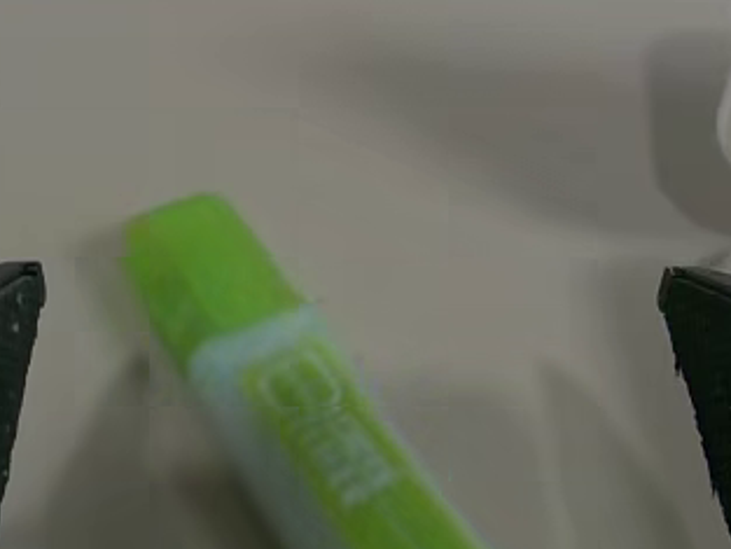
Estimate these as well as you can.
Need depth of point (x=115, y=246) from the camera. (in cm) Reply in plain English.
I'd say 17 cm.

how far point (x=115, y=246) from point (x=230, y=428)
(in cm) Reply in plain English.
My estimate is 6 cm.

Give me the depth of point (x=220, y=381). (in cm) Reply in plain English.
Maybe 13 cm.

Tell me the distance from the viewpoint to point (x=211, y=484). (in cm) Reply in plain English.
About 13 cm.

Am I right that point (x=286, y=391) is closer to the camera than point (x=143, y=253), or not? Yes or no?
yes

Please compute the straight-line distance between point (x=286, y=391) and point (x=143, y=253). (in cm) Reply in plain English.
Somewhere around 4 cm.

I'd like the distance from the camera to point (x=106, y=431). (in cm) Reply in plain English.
That's 14 cm.

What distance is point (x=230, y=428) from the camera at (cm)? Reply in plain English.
Approximately 13 cm.

